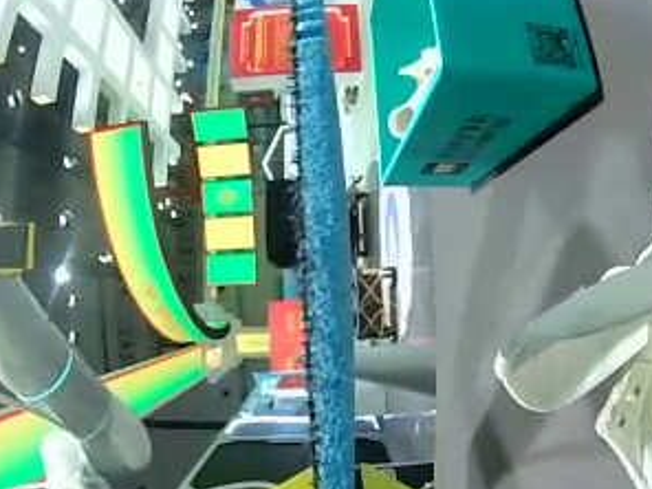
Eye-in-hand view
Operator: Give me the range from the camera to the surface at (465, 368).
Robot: Looking through the camera, the surface at (465, 368) is about 0.71 m away.
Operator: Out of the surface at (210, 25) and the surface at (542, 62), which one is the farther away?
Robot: Of the two, the surface at (210, 25) and the surface at (542, 62), the farther is the surface at (210, 25).
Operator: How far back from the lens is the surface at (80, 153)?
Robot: The estimated depth of the surface at (80, 153) from the camera is 6.75 m.
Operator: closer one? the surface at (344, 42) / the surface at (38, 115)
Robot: From the camera's viewpoint, the closer of the surface at (344, 42) and the surface at (38, 115) is the surface at (38, 115).
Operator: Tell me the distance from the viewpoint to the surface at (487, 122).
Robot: The distance between the lens and the surface at (487, 122) is 0.42 m.
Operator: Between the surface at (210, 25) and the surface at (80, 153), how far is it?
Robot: Measured point to point, the surface at (80, 153) and the surface at (210, 25) are 3.30 m apart.
